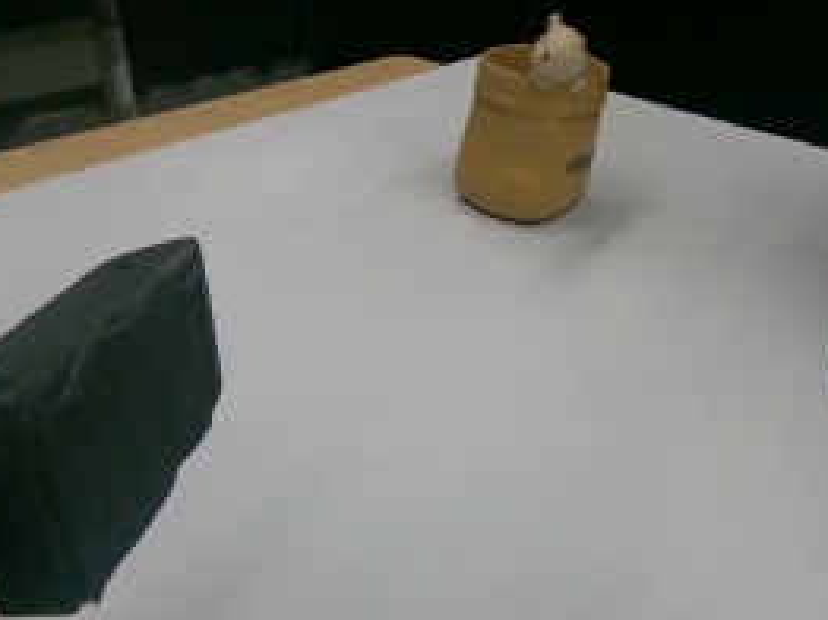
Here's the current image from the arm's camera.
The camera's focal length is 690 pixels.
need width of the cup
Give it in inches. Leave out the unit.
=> 2.8
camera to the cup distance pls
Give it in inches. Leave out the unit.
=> 14.0
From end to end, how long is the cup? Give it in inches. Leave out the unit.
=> 4.1
